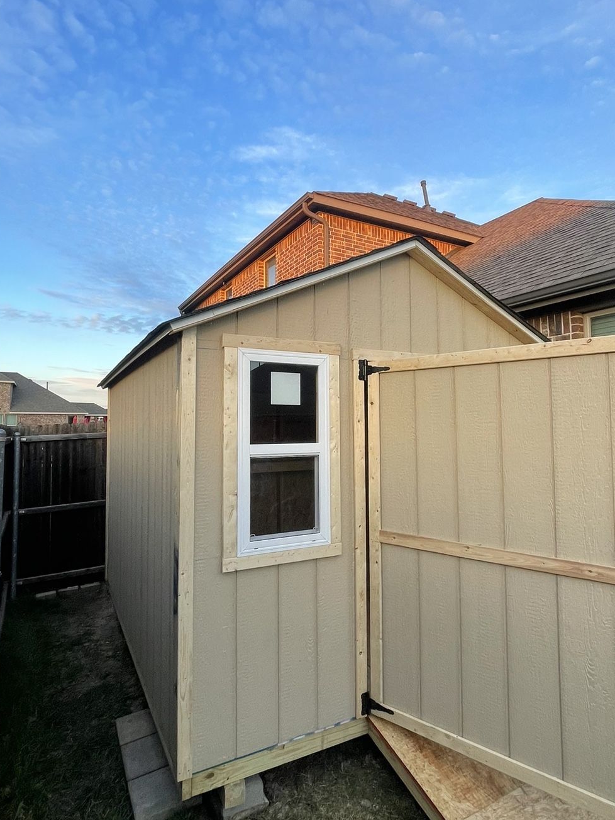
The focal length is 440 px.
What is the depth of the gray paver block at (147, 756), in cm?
280.1
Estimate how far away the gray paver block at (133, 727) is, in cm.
309.2
